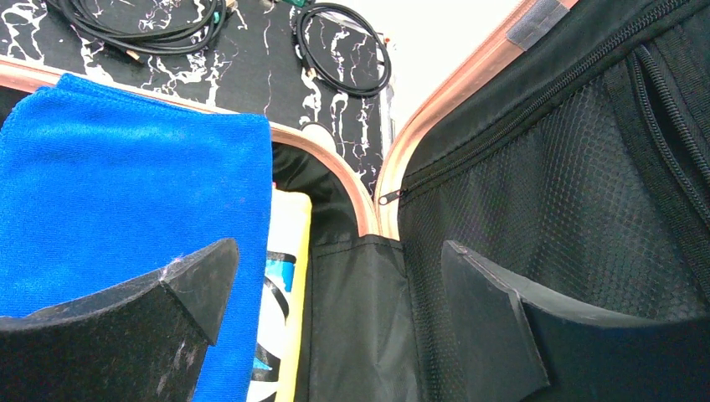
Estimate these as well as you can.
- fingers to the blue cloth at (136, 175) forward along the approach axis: 7.6 cm.
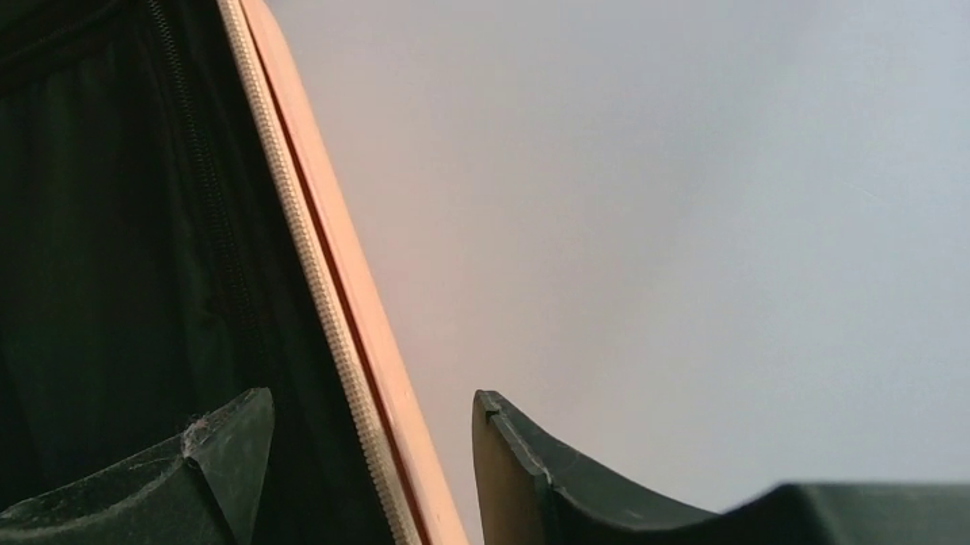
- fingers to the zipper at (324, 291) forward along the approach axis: 2.8 cm.
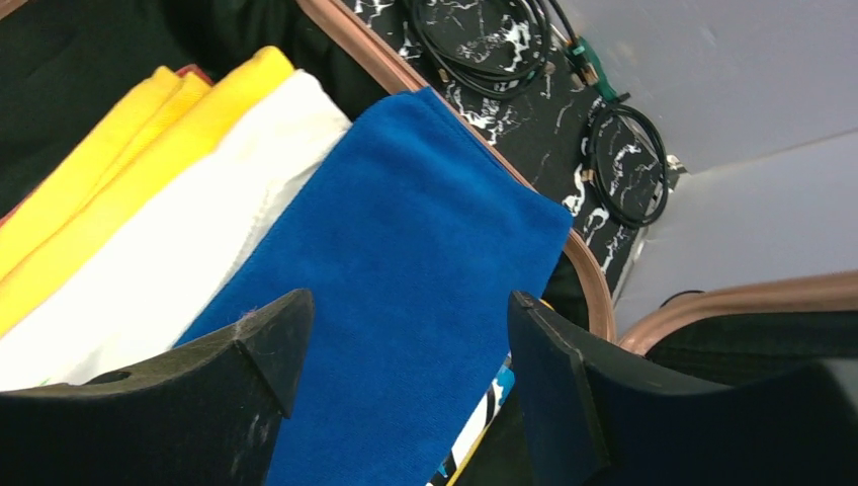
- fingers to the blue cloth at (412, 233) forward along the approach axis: 8.1 cm.
